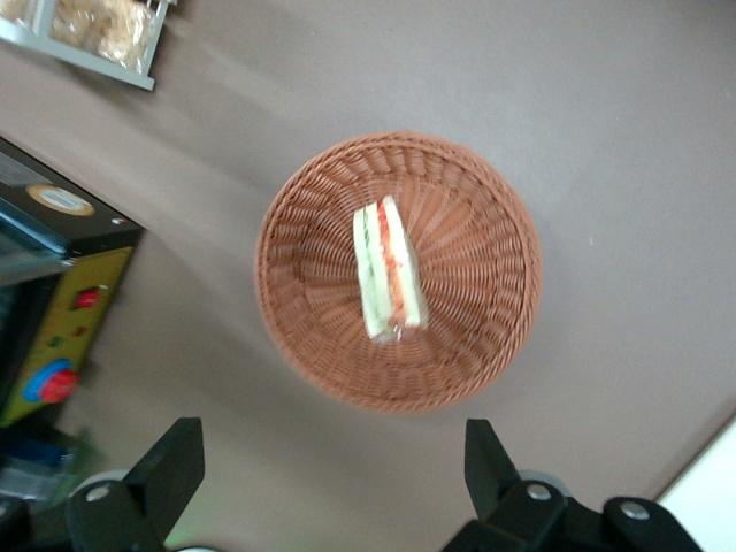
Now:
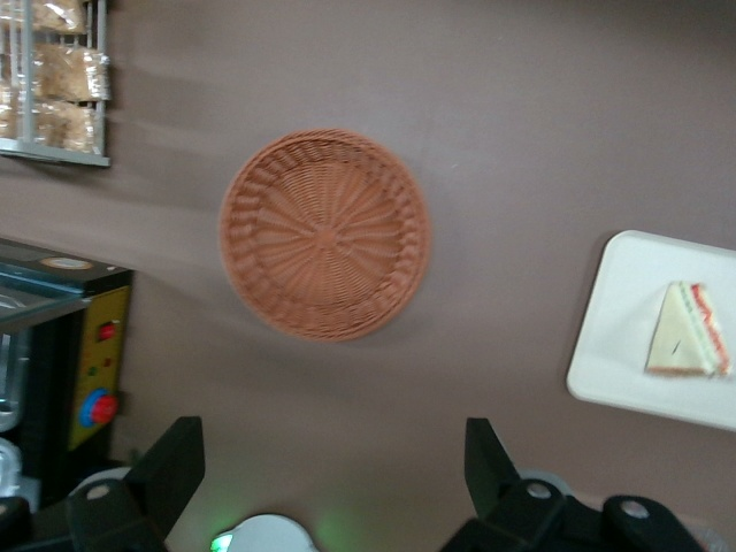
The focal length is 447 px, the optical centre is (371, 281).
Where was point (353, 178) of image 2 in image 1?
[457, 214]
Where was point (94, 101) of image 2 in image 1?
[156, 1]
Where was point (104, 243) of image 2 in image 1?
[118, 183]
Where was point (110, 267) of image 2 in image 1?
[117, 219]
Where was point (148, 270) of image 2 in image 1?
[163, 234]
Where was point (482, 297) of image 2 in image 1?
[558, 410]
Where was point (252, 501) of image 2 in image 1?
[201, 531]
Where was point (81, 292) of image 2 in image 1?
[62, 252]
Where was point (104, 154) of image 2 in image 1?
[148, 73]
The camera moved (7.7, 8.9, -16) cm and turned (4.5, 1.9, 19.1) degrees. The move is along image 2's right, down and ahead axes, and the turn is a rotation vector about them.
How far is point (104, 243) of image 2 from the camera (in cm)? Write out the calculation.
Match in image 1: (118, 183)
Lens distortion: small
Without the rotation = (118, 183) rotated by (-4.5, -1.9, -19.1) degrees = (87, 308)
Shift in y = 308 - 243 = 65 px
Pixels from centre = 308 - 281 = 27 px
Depth = (focal length * move down - pixels from centre * move ahead) / shift = (447 * 8.9 - 27 * (-16)) / 65 = (3978.3 - (-432)) / 65 = 4410.3 / 65 = 67.9 cm
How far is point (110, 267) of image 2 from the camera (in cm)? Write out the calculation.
Match in image 1: (117, 219)
Lens distortion: small
Without the rotation = (117, 219) rotated by (-4.5, -1.9, -19.1) degrees = (97, 343)
Shift in y = 343 - 267 = 76 px
Pixels from centre = 343 - 281 = 62 px
Depth = (focal length * move down - pixels from centre * move ahead) / shift = (447 * 8.9 - 62 * (-16)) / 76 = (3978.3 - (-992)) / 76 = 4970.3 / 76 = 65.4 cm
